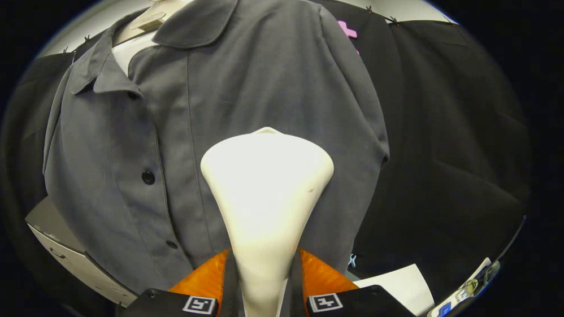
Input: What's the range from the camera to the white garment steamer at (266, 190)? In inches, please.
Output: 5.0
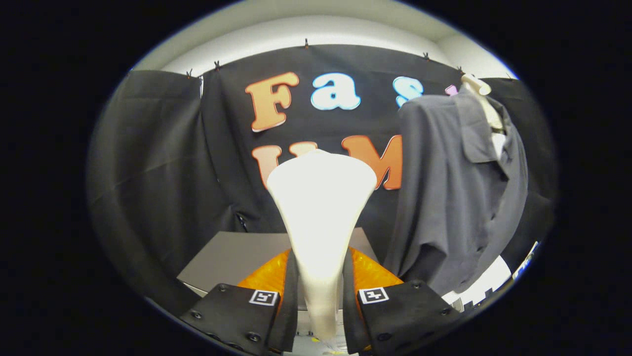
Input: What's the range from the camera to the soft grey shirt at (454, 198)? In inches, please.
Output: 7.2
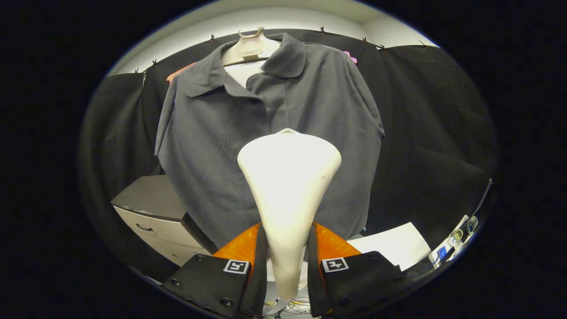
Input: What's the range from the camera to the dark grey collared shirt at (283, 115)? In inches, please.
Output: 9.2
